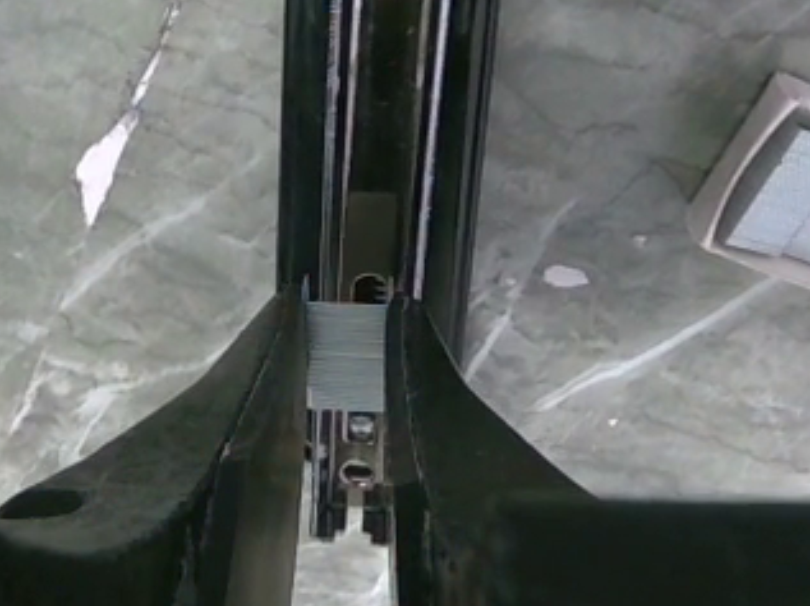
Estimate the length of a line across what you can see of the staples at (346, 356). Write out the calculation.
Physical size ~ 1.7 cm
Edges: (346, 303), (346, 412)
Size in the image = 412 - 303 = 109 px
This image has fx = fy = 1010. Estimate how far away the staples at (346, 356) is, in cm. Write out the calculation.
Distance from the camera = focal length * physical size / size in the image = 1010 * 1.7 / 109 = 15.8 cm
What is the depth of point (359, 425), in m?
0.162
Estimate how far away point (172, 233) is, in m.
0.188
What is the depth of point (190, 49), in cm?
16.9
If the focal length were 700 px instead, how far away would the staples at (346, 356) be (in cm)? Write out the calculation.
Distance from the camera = focal length * physical size / size in the image = 700 * 1.7 / 109 = 10.9 cm
